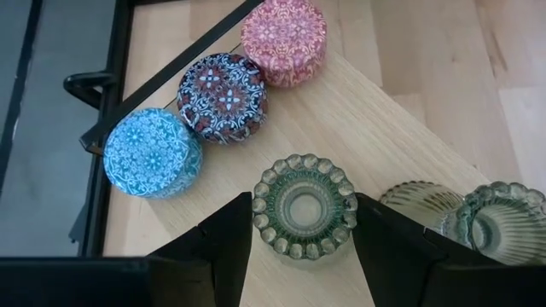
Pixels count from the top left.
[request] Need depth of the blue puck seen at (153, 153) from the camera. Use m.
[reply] Roughly 0.184 m from the viewpoint.
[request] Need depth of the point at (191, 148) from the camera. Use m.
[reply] Roughly 0.189 m from the viewpoint.
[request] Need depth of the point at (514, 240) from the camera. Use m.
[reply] Roughly 0.104 m from the viewpoint.
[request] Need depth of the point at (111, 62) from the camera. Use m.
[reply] Roughly 0.416 m from the viewpoint.
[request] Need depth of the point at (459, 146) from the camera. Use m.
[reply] Roughly 0.339 m from the viewpoint.
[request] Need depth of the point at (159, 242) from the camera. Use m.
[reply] Roughly 0.355 m from the viewpoint.
